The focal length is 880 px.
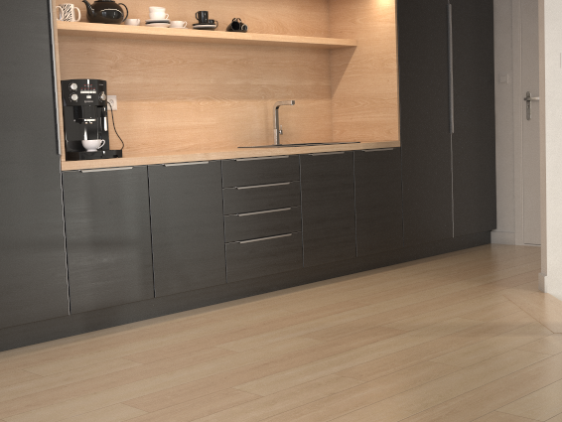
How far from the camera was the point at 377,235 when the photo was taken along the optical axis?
584 centimetres

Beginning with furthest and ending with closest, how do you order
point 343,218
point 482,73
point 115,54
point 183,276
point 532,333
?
point 482,73, point 343,218, point 115,54, point 183,276, point 532,333

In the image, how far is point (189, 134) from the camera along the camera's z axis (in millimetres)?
5434

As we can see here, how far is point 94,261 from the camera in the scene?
4.29 m

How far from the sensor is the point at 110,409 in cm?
311

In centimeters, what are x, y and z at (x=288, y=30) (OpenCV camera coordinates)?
(5, -123, 601)

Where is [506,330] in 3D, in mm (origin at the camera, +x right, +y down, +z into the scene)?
(1039, 548, 4061)

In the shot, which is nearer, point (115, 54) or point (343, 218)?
point (115, 54)

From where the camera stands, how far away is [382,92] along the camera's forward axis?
6.02m

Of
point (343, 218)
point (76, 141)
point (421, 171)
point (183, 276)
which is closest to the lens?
point (76, 141)

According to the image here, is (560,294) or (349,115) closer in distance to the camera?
(560,294)

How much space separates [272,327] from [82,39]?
1.94 metres

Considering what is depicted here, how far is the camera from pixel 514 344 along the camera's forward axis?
3806 mm

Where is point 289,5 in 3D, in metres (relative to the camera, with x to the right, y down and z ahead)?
(0.06, -1.40, 6.01)

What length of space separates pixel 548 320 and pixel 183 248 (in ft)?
6.18

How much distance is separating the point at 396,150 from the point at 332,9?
3.78 feet

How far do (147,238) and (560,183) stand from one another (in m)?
2.25

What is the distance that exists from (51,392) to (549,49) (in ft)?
10.3

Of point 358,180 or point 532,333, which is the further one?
point 358,180

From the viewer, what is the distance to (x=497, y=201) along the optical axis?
270 inches

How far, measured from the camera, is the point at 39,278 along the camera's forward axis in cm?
408

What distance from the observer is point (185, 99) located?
17.7ft

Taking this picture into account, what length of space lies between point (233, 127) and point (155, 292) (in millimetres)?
1527
